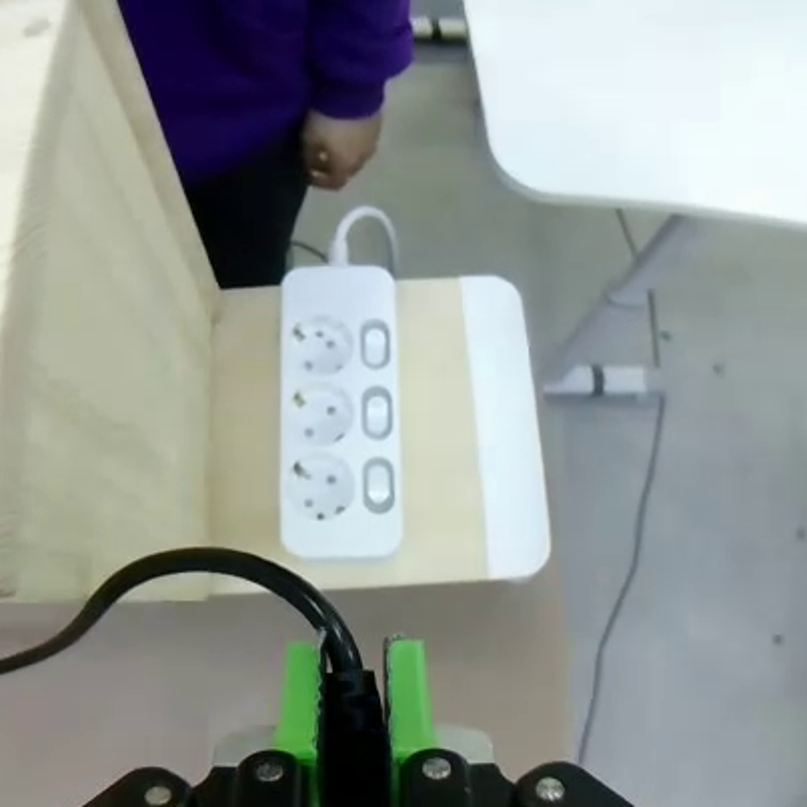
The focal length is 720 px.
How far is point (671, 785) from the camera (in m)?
1.318
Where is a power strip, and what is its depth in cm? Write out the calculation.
Pixel: (339, 349)
Edge pixels: (281, 411), (399, 411)
Span in the image = 399 − 281 = 118 px
Actual span ≈ 6.7 cm
Depth = focal length × actual span / span in the image = 720 × 6.7 / 118 = 40.9 cm
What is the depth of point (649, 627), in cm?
137.3
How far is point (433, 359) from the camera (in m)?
0.454
